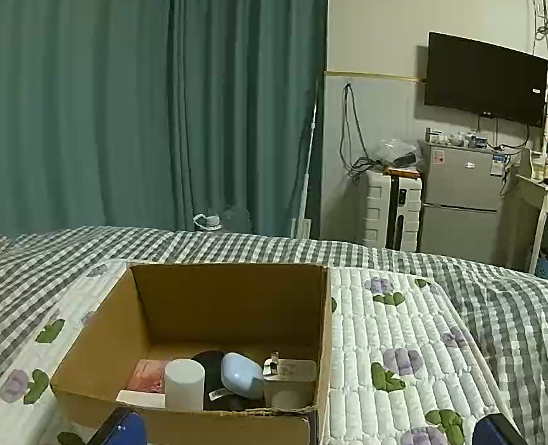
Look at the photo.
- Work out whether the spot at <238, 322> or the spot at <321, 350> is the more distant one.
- the spot at <238, 322>
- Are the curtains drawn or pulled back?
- The curtains are drawn shut.
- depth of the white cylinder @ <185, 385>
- 271 mm
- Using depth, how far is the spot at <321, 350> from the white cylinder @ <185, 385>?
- 107 mm
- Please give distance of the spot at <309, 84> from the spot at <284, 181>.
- 607 mm
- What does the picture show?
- An open cardboard box holding several small items sits on a floral quilt over a checked bedspread, with green curtains, a suitcase, a small fridge and a wall-mounted TV behind it.
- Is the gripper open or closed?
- Open, jaws wide apart.
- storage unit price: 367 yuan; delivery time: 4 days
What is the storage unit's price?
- The storage unit's price is 367 yuan.
